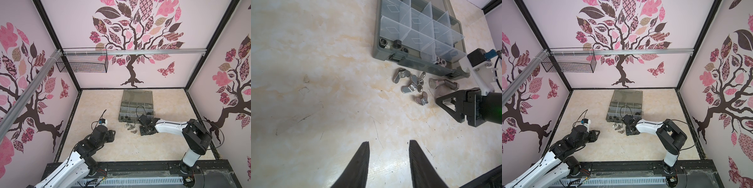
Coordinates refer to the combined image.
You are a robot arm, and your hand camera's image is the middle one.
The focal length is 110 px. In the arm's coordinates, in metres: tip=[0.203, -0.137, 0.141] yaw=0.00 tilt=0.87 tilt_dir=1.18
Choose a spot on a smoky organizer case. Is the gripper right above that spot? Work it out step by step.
Smoky organizer case: at (376, 48)
Going straight down, the gripper lands at: (359, 136)
Error right in the image ~ 0.013 m
Error up in the image ~ 0.155 m
Image right, in the arm's axes = (cos(yaw), sin(yaw)) = (cos(0.00), sin(0.00)) = (1.000, 0.000)
Image up, in the arm's axes = (-sin(yaw), cos(yaw)) = (0.000, 1.000)
Move = error right * image right + error up * image up = 0.013 * (1.000, 0.000) + 0.155 * (0.000, 1.000) = (0.013, 0.155) m
Target = tip + move = (0.203, -0.137) + (0.013, 0.155) = (0.216, 0.018) m
Distance to move = sqrt(0.013**2 + 0.155**2) = 0.156 m
Lined up (within 0.02 m)? 0.156 >= 0.02, so no
